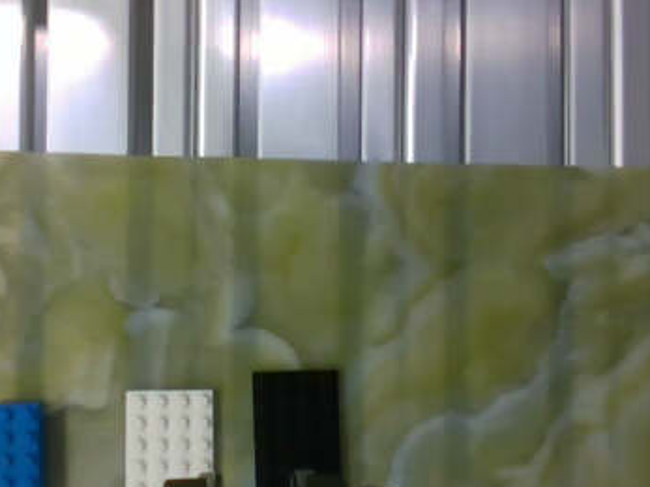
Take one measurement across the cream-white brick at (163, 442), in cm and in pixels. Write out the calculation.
Actual span ~ 3.2 cm
Opposite edges: (126, 442), (214, 442)
Span in the image = 214 - 126 = 88 px
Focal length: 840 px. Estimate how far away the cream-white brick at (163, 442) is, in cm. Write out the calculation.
Distance = focal length * actual span / span in the image = 840 * 3.2 / 88 = 30.5 cm
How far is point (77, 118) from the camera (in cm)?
32.1
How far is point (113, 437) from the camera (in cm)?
31.4
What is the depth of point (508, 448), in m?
0.319
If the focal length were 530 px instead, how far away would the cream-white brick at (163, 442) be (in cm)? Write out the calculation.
Distance = focal length * actual span / span in the image = 530 * 3.2 / 88 = 19.3 cm
